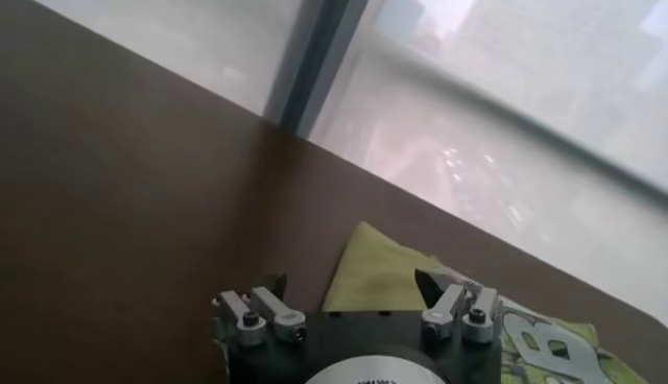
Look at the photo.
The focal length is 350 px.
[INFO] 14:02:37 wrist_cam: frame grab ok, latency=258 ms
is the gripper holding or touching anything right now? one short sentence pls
The gripper isn't holding anything, its jaws are open and empty.
So how far away from us is pixel <386, 237> in this picture?
36.6 centimeters
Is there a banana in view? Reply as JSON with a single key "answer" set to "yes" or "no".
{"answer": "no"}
Estimate how far pixel <429, 47> lies from the T-shirt at <377, 273> in the physical scene.
46.0 centimeters
closest to cam between the T-shirt at <377, 273> and pixel <568, 78>?
the T-shirt at <377, 273>
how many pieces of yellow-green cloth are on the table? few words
just one
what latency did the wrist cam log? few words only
258 ms
Depth to pixel <158, 73>, please.
50.3 centimeters
